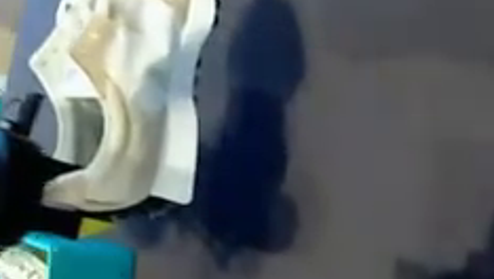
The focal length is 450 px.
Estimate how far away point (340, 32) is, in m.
0.470
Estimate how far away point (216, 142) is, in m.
0.566
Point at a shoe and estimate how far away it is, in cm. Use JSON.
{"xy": [112, 68], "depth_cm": 32.5}
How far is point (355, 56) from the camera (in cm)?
45.3
